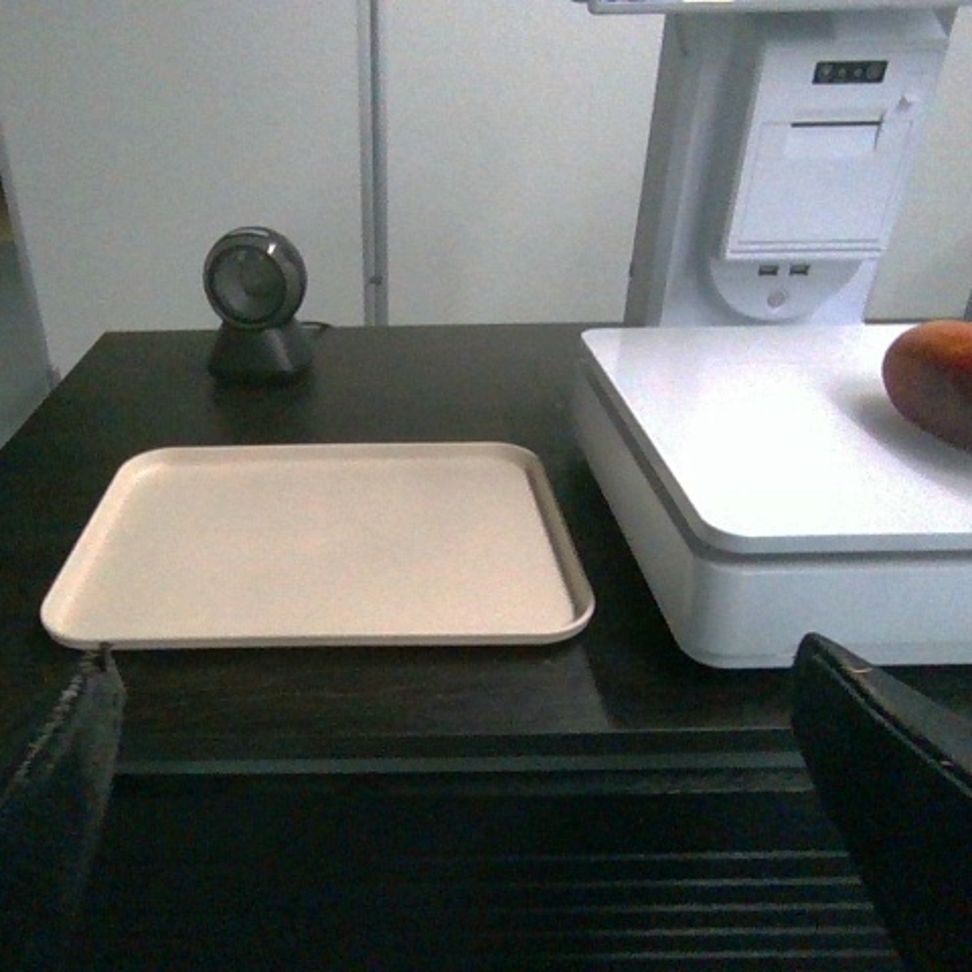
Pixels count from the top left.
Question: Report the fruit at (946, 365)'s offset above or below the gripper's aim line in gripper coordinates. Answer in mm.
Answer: Down 78 mm

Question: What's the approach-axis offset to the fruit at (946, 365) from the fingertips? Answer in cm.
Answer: 30.9 cm

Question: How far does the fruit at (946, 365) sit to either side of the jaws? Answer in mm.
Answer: Right 279 mm

